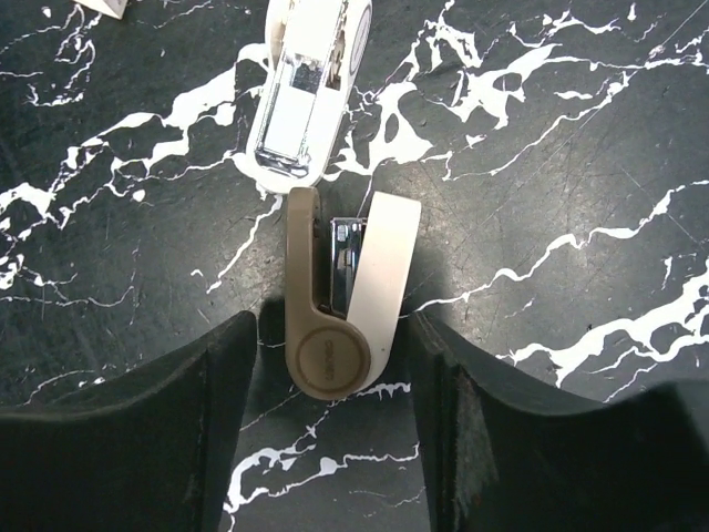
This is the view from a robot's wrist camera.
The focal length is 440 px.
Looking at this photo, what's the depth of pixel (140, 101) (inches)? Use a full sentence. Pixel (140, 101) has a depth from the camera of 6.1 in.
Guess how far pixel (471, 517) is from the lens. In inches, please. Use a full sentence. In camera coordinates, pixel (471, 517) has a depth of 3.2 in.
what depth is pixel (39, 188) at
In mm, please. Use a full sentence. Relative to the camera, pixel (39, 188) sits at a depth of 160 mm.
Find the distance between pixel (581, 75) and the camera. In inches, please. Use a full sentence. The camera is separated from pixel (581, 75) by 5.8 in.
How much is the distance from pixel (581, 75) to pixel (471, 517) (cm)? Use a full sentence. The distance from pixel (581, 75) to pixel (471, 517) is 14.2 cm.
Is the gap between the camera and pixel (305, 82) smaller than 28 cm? Yes
